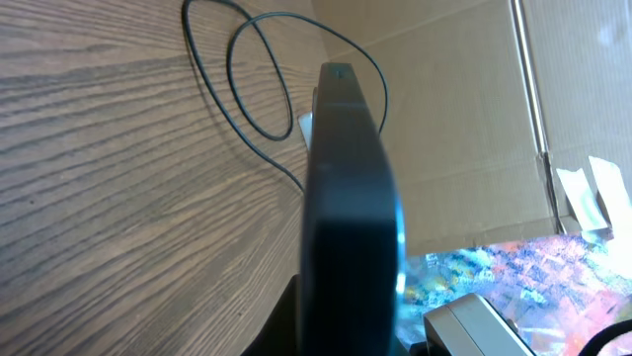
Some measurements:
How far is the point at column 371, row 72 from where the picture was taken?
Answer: about 83.9cm
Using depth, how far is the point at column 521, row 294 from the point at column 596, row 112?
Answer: about 51.1cm
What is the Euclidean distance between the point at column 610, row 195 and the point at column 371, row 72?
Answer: about 64.2cm
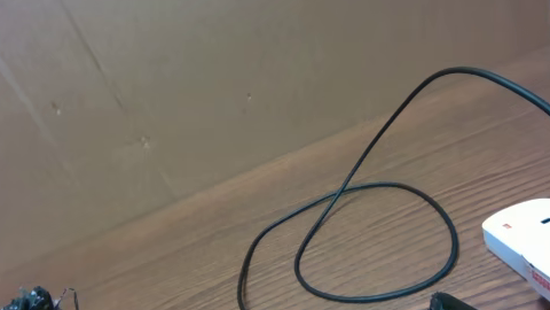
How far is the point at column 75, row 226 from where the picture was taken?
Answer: about 65.2cm
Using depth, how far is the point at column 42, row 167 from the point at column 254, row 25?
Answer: about 42.9cm
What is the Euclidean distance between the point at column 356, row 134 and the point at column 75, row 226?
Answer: about 52.5cm
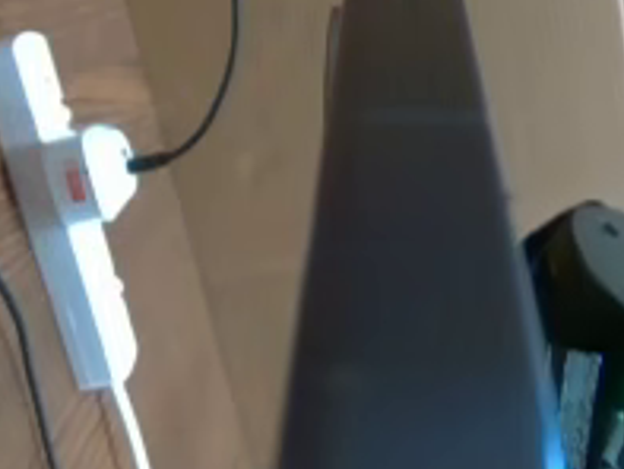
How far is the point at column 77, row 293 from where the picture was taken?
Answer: about 59.2cm
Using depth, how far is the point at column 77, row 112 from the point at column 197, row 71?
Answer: about 24.0cm
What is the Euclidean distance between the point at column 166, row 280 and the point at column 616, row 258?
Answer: about 62.0cm
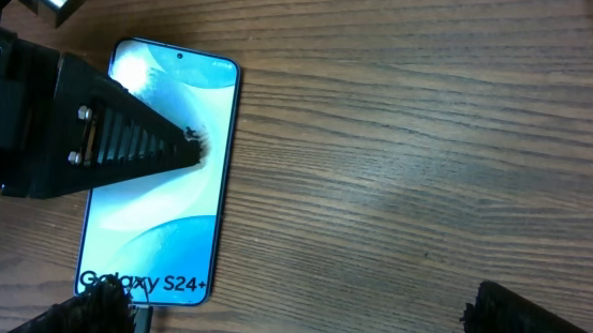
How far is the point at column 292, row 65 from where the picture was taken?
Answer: about 22.5cm
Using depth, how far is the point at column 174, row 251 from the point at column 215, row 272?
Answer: about 3.0cm
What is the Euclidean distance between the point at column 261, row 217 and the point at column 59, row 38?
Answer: about 22.1cm
